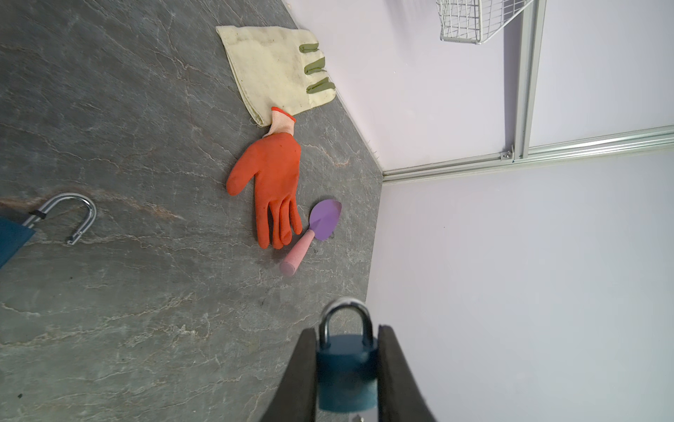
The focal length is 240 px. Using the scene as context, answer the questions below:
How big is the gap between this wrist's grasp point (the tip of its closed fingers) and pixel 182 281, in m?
0.248

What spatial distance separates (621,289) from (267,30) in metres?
0.808

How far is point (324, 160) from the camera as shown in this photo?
1.699 feet

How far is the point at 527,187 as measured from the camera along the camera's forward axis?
63.3 centimetres

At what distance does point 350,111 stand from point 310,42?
21.1 cm

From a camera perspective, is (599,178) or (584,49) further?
(599,178)

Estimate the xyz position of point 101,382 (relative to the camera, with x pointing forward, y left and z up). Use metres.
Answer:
(0.206, 0.210, -0.142)

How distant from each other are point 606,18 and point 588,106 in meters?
0.190

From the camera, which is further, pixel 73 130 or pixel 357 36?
pixel 357 36

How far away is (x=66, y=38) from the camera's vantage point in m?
0.201

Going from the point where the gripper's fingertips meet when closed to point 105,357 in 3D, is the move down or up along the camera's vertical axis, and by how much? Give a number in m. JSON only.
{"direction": "down", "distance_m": 0.073}

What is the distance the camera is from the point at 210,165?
11.81 inches

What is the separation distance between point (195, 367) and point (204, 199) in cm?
18.1

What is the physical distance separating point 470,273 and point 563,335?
19.6 cm

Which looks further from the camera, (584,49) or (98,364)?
(584,49)

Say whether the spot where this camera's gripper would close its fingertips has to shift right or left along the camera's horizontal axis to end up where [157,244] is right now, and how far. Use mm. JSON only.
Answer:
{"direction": "left", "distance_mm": 192}

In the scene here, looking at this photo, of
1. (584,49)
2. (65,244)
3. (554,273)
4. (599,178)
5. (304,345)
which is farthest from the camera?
(599,178)

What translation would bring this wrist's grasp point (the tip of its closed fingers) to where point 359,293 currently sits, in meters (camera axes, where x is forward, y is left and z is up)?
(0.526, -0.049, -0.158)

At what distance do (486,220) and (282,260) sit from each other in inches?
22.24

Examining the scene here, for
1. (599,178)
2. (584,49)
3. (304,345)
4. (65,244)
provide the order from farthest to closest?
1. (599,178)
2. (584,49)
3. (65,244)
4. (304,345)

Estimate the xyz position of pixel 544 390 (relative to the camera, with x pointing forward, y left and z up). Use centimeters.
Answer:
(46.4, -39.8, -33.6)

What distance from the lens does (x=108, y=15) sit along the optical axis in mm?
225

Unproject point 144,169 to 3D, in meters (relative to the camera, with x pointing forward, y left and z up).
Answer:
(0.241, 0.202, 0.037)

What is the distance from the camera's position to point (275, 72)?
394 mm

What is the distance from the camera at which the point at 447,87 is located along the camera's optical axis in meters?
0.555

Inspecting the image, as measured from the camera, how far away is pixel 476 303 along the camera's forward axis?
575 mm

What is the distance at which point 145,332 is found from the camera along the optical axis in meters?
0.234
